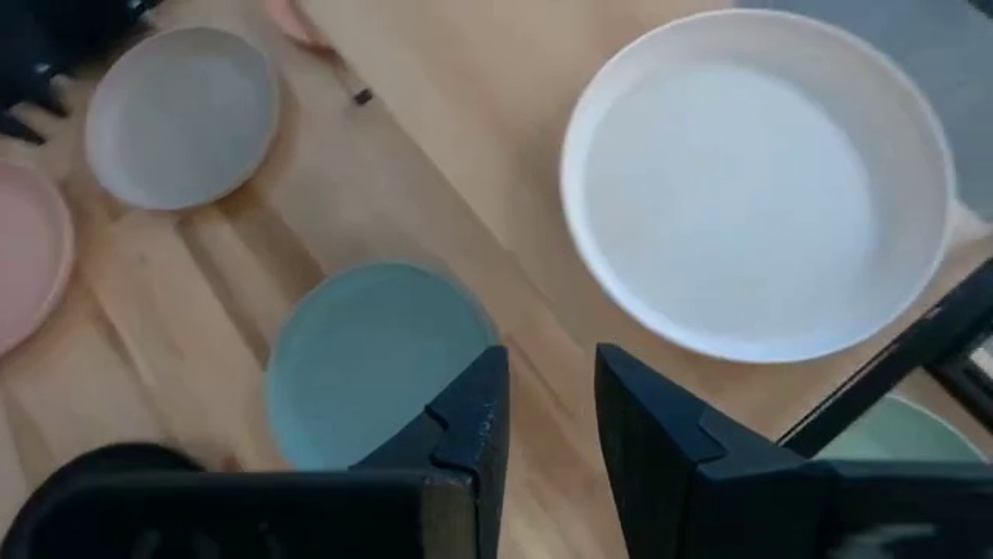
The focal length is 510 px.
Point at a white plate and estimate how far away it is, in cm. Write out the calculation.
Location: (761, 173)
Edge pixels: (566, 145), (946, 226)
Apparent span = √((946 - 566)² + (226 - 145)²) = 389 px
True span ≈ 18.1 cm
Depth = focal length · true span / apparent span = 510 · 18.1 / 389 = 23.7 cm
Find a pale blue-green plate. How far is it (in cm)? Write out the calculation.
Location: (388, 328)
Edge pixels: (271, 429), (451, 281)
Apparent span = √((451 - 271)² + (429 - 281)²) = 233 px
True span ≈ 18.3 cm
Depth = focal length · true span / apparent span = 510 · 18.3 / 233 = 40.1 cm
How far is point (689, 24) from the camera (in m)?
0.264
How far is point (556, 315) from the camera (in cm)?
26.3
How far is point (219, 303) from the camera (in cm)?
43.8
